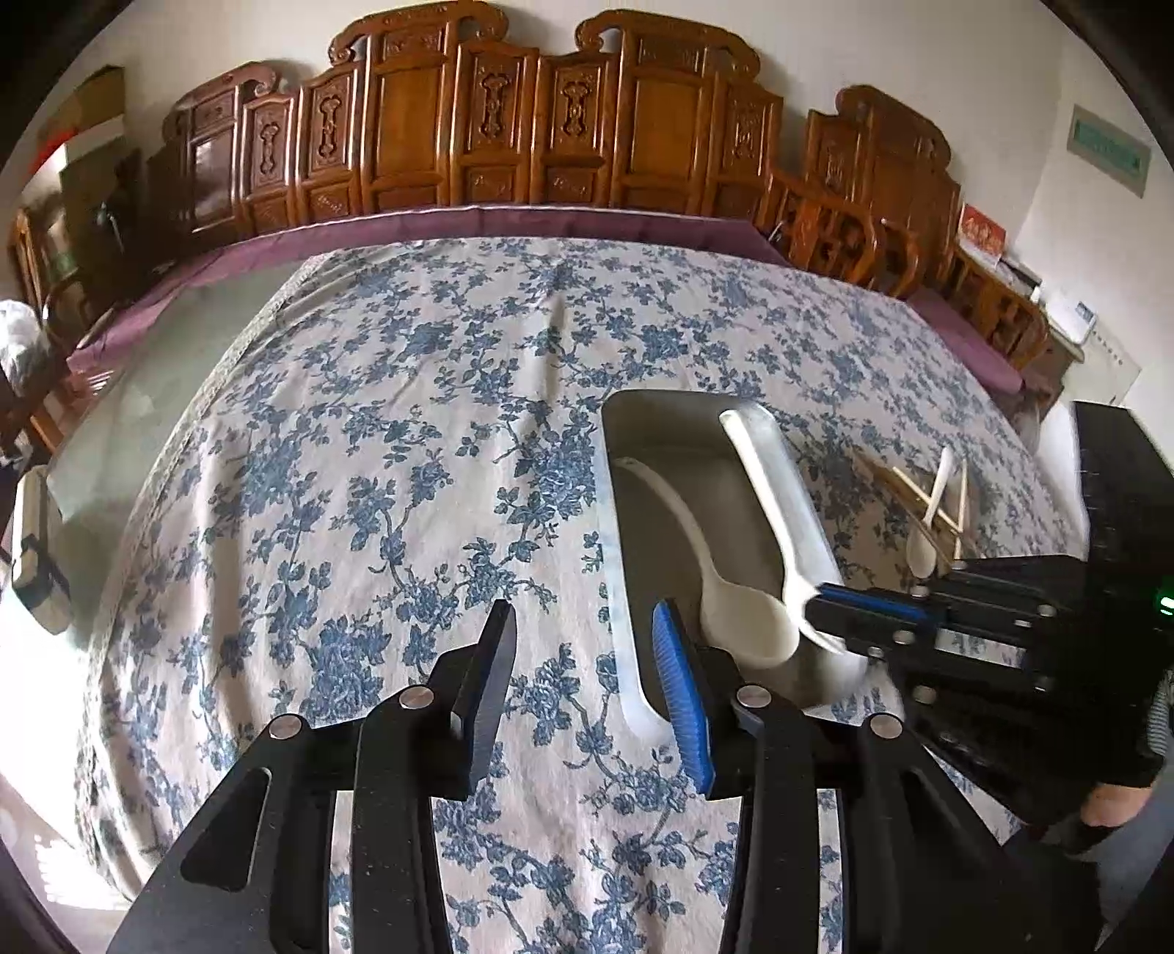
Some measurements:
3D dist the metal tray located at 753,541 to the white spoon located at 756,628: 7.8 cm
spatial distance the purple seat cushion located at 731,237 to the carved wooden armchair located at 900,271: 45.0 cm
